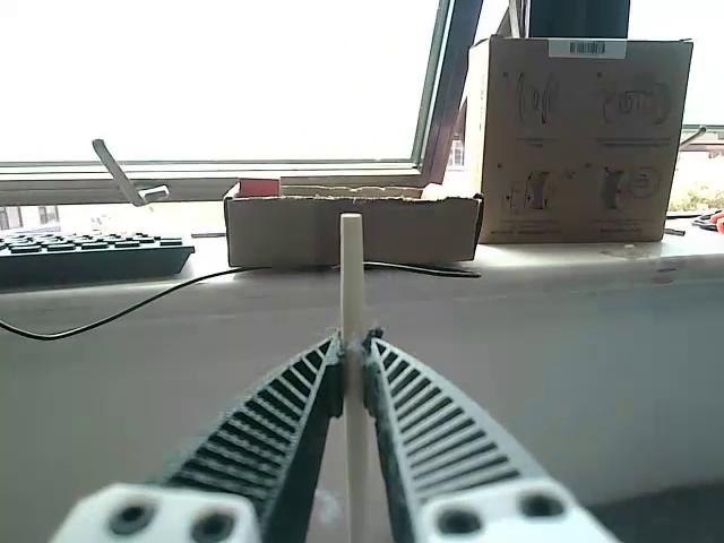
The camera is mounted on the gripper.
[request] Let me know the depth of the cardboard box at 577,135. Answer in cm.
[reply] approx. 46.3cm
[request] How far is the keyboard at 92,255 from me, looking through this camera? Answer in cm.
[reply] approx. 33.5cm
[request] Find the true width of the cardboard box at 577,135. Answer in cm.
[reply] approx. 19.7cm
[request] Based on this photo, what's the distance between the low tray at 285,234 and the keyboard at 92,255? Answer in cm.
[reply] approx. 12.6cm
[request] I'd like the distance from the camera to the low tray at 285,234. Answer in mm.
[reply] approx. 358mm
